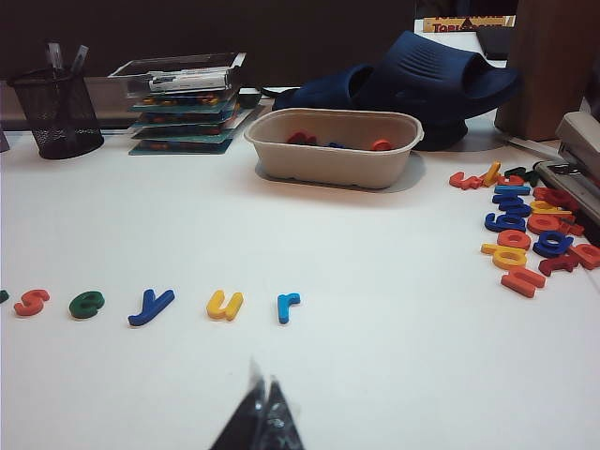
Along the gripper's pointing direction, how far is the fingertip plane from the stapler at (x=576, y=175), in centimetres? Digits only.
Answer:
32.2
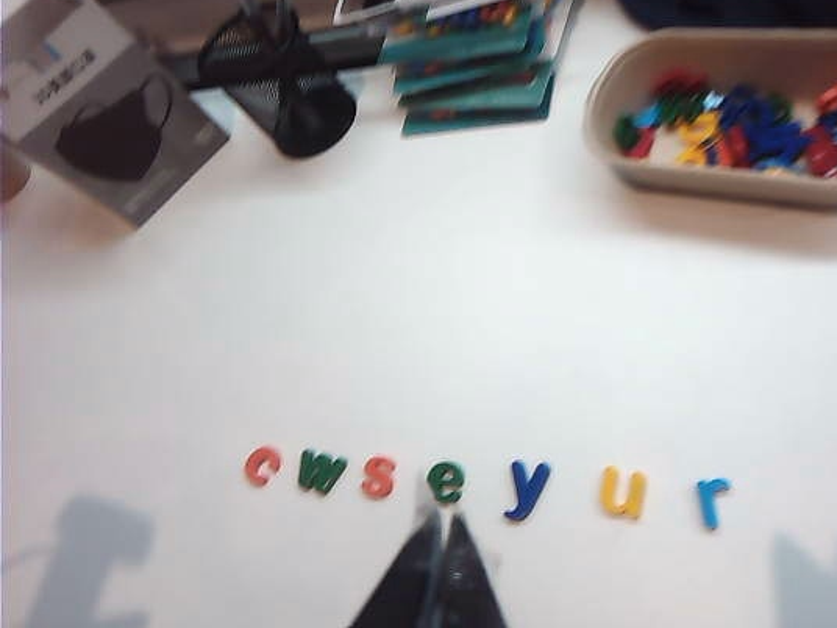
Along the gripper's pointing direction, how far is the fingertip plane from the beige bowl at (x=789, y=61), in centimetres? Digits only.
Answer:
39.1
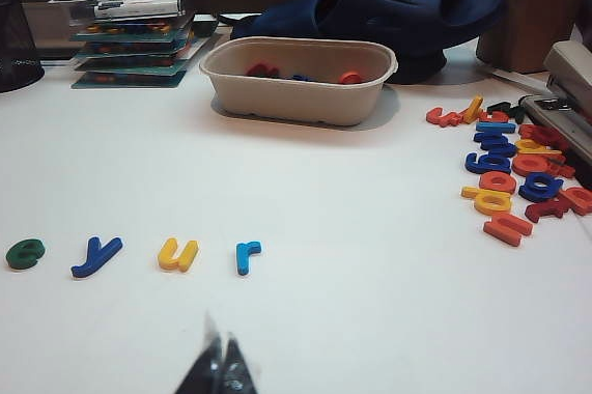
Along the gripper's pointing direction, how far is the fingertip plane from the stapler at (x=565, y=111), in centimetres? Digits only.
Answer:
32.2
